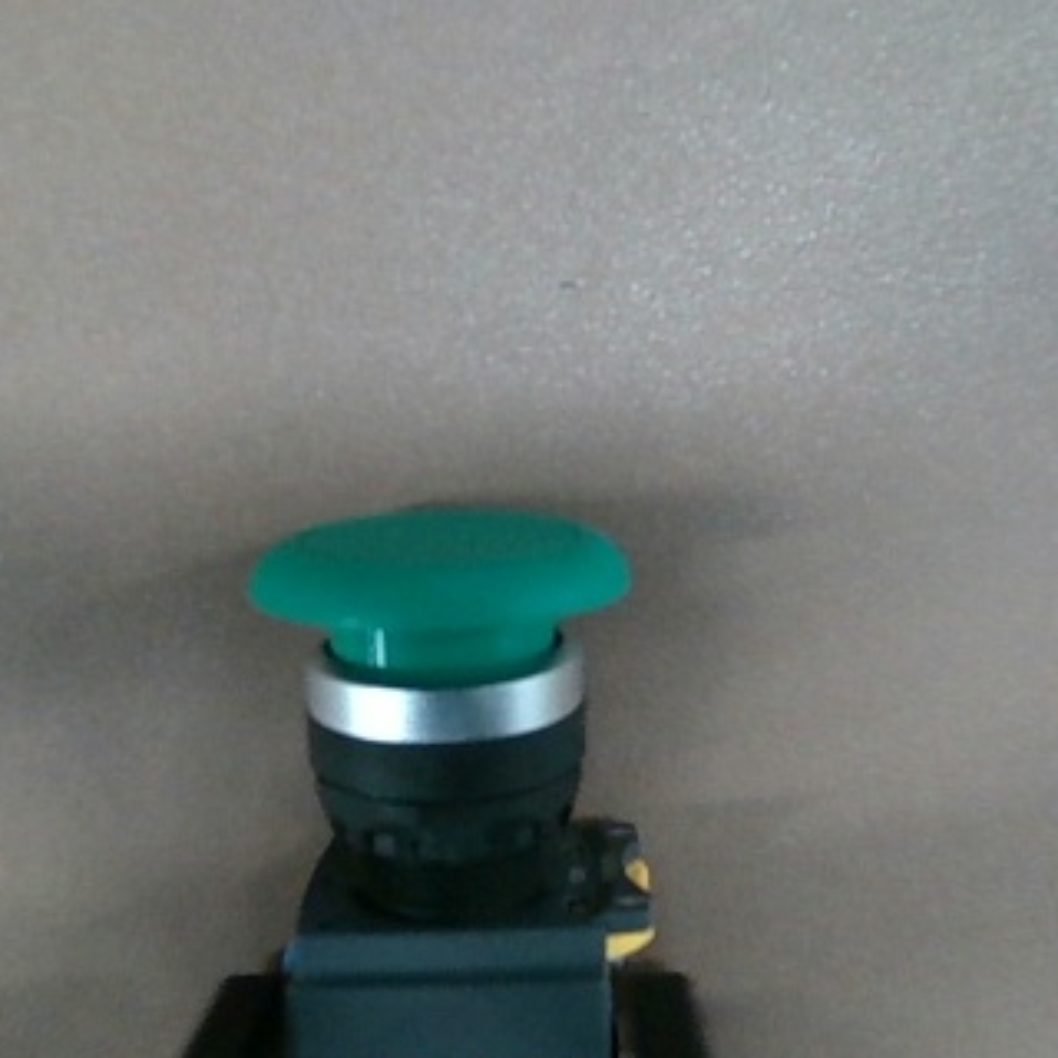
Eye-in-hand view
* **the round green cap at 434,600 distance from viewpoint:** 130 mm
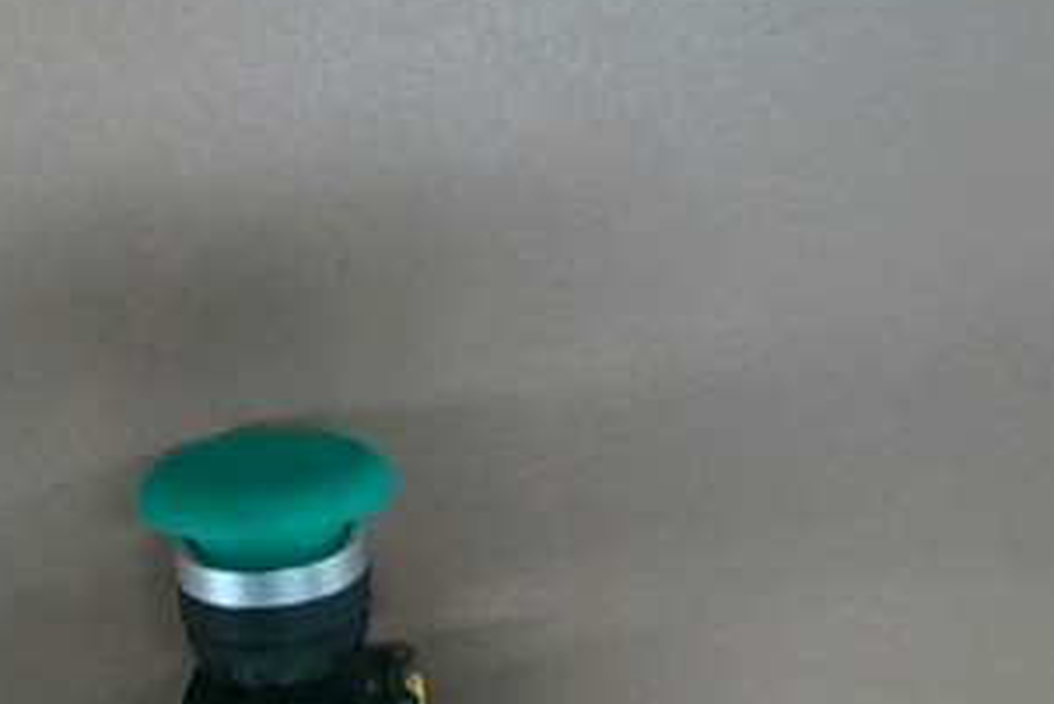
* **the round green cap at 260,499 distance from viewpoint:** 204 mm
